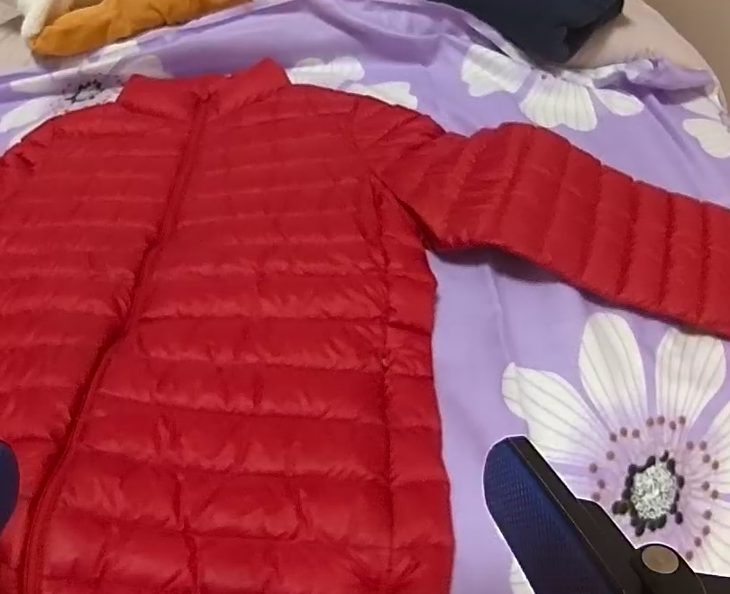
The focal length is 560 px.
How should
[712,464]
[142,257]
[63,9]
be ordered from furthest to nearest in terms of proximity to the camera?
[63,9]
[142,257]
[712,464]

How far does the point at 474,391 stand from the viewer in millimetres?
301

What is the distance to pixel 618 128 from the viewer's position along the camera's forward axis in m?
0.49

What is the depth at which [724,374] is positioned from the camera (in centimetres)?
30.5

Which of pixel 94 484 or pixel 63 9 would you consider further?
pixel 63 9

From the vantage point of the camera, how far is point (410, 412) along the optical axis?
0.942 ft

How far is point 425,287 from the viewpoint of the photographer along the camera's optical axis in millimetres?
337

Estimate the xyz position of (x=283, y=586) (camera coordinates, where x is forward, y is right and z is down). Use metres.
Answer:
(0.214, -0.030, 0.124)

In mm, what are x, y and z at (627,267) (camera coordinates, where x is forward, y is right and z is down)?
(344, 177, -18)

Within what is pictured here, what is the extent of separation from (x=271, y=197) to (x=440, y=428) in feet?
0.69

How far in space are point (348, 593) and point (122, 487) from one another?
0.376 feet

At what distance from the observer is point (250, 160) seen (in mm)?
436

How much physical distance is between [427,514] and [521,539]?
0.502 feet

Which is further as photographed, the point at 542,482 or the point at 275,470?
the point at 275,470

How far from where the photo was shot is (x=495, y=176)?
0.38 m

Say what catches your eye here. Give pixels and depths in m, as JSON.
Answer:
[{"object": "red quilted puffer jacket", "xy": [187, 385], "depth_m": 0.279}, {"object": "purple flowered sheet", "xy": [664, 385], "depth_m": 0.304}]

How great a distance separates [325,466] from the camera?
0.838ft

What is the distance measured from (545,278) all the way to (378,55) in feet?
1.16
